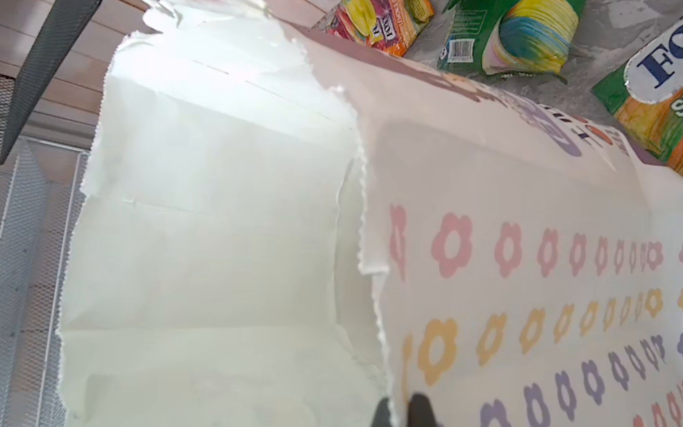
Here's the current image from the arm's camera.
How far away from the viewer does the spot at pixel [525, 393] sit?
11.6 cm
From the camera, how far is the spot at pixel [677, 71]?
24.6 cm
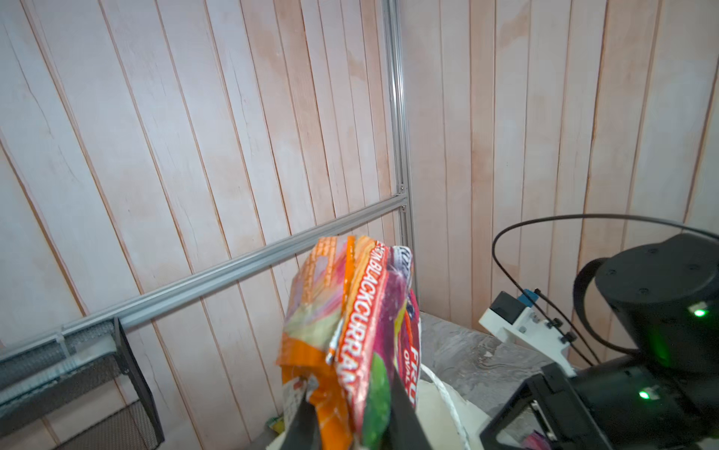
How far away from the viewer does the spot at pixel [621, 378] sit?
19.8 cm
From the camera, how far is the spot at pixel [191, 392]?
46.3 cm
